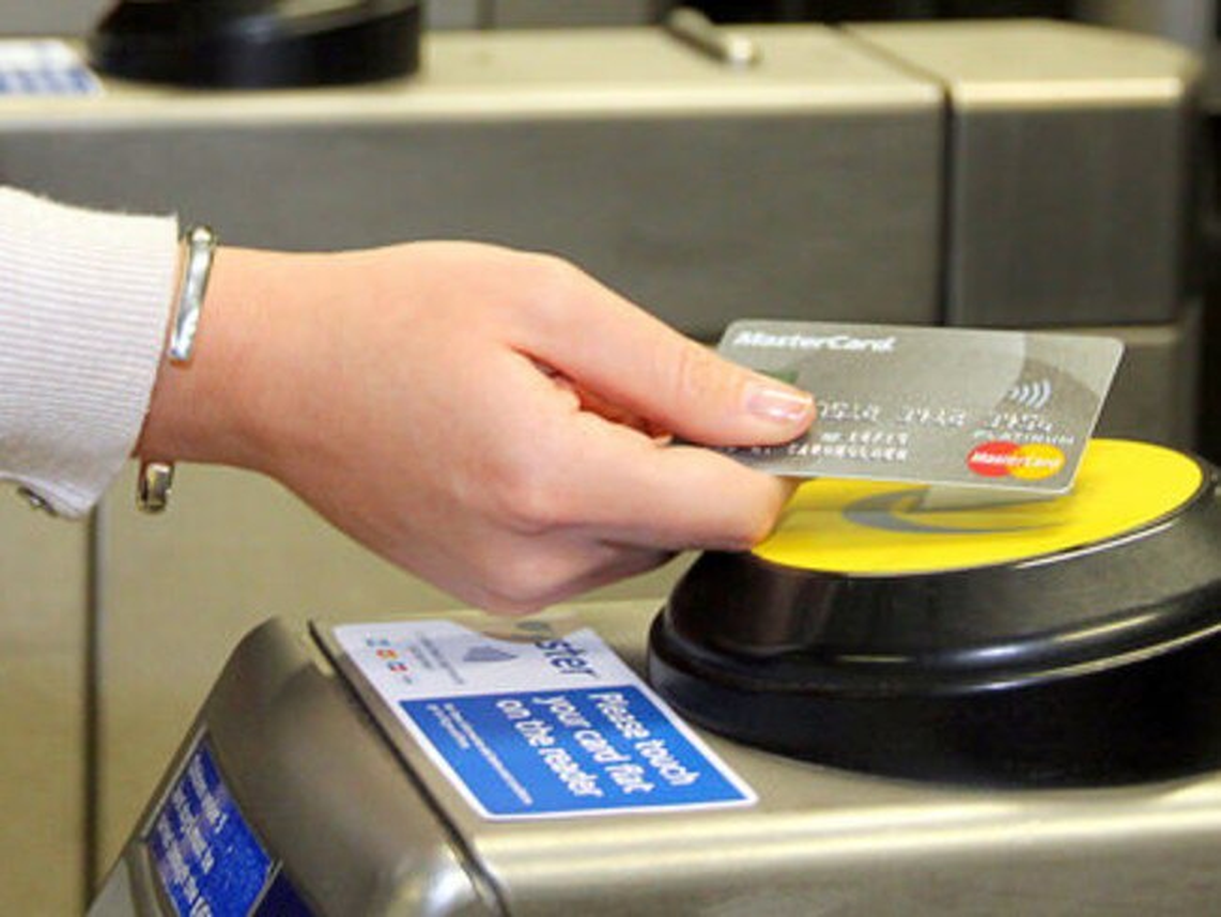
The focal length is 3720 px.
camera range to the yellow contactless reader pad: 0.774 meters
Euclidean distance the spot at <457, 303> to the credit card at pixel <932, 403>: 0.113 meters
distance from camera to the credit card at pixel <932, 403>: 0.785 meters
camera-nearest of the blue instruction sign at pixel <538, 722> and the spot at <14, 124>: The blue instruction sign at pixel <538, 722>
